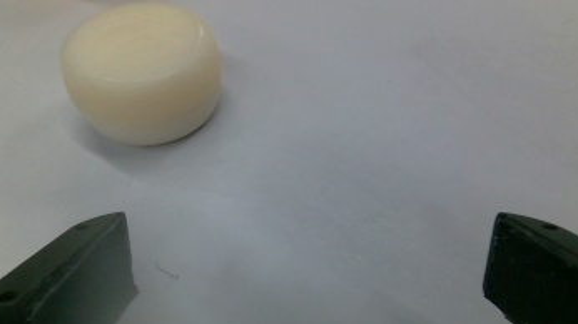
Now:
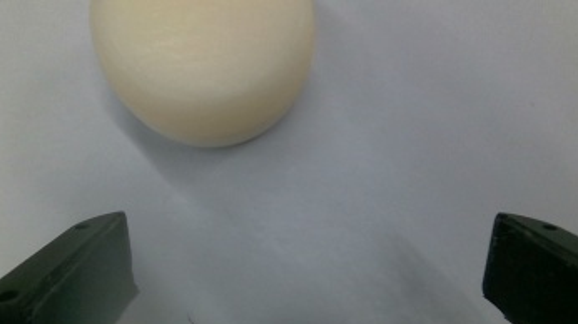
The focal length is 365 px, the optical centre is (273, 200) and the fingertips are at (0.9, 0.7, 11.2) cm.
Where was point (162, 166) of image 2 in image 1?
[122, 165]
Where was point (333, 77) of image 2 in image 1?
[243, 90]
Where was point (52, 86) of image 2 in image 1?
[29, 132]
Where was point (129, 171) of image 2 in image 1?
[96, 174]
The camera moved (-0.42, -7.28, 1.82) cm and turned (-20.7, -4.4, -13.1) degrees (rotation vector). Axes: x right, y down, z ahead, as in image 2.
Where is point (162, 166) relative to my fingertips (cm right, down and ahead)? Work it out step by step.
In image 1: (122, 165)
Lens distortion: small
Without the rotation = (122, 165) rotated by (20.7, 4.4, 13.1) degrees = (166, -10)
Disparity in y = -10 - 166 = -176 px
Pixels from centre = -10 - 200 = -210 px
Depth = (focal length * move down - pixels from centre * move ahead) / disparity = (365 * (-7.28) - (-210) * 1.82) / (-176) = (-2657.2 - (-382.2)) / (-176) = -2275 / (-176) = 12.9 cm
Right of the camera = (x - centre x) * depth / focal length = (162 - 273) * 12.9 / 365 = -3.9 cm
Down from the camera = (y - centre y) * depth / focal length = (166 - 200) * 12.9 / 365 = -1.2 cm
Offset = (right, down, depth) - fingertips = (-3.9, -1.2, 12.9) - (0.9, 0.7, 11.2) = (-4.8, -1.9, 1.7) cm
Between the fingers? no
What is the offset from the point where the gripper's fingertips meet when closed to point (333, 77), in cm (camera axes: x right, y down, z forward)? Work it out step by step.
In image 1: (243, 90)
Lens distortion: small
Without the rotation = (243, 90) rotated by (20.7, 4.4, 13.1) degrees = (316, -80)
Disparity in y = -80 - 77 = -157 px
Pixels from centre = -80 - 200 = -280 px
Depth = (focal length * move down - pixels from centre * move ahead) / disparity = (365 * (-7.28) - (-280) * 1.82) / (-157) = (-2657.2 - (-509.6)) / (-157) = -2147.6 / (-157) = 13.7 cm
Right of the camera = (x - centre x) * depth / focal length = (333 - 273) * 13.7 / 365 = 2.3 cm
Down from the camera = (y - centre y) * depth / focal length = (77 - 200) * 13.7 / 365 = -4.6 cm
Offset = (right, down, depth) - fingertips = (2.3, -4.6, 13.7) - (0.9, 0.7, 11.2) = (1.4, -5.3, 2.5) cm
Between the fingers? no
